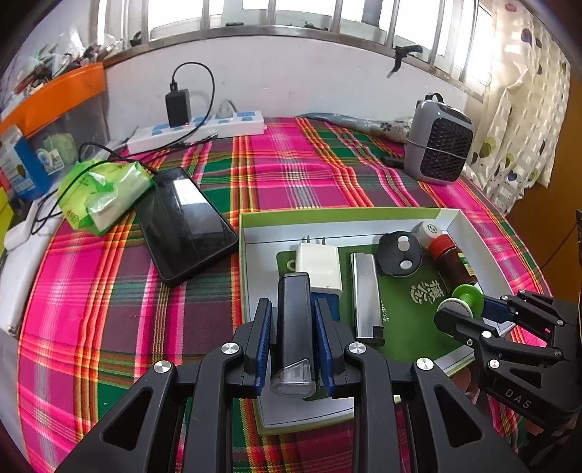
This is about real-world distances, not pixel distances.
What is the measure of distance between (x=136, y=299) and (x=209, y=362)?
12.1 cm

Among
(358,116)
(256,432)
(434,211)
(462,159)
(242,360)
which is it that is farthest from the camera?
(358,116)

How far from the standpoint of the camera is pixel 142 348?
121 millimetres

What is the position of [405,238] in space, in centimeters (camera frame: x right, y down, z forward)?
(10.1, -0.8, 17.8)

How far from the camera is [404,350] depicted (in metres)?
0.135

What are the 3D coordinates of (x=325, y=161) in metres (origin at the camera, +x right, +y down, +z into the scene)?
(0.051, -0.123, 0.300)

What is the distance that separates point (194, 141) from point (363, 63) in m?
0.405

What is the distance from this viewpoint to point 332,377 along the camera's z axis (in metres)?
0.067

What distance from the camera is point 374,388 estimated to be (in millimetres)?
55

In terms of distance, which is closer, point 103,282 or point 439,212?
point 103,282

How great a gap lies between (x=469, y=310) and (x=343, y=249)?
118 millimetres

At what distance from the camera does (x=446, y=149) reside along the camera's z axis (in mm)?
247

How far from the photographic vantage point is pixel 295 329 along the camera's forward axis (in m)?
0.098

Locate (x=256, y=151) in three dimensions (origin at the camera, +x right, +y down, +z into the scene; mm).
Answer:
(-49, -140, 304)

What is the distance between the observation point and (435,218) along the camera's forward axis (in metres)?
0.205

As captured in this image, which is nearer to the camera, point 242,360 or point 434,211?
point 242,360

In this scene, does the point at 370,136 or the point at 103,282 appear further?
the point at 370,136

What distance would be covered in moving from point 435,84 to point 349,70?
260 mm

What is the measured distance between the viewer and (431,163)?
264mm

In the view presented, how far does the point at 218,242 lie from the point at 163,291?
0.198ft

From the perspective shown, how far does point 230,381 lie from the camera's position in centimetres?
6.5

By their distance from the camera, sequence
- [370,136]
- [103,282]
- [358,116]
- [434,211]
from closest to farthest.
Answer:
[103,282]
[434,211]
[370,136]
[358,116]

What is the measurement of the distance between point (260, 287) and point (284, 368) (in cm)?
8.4
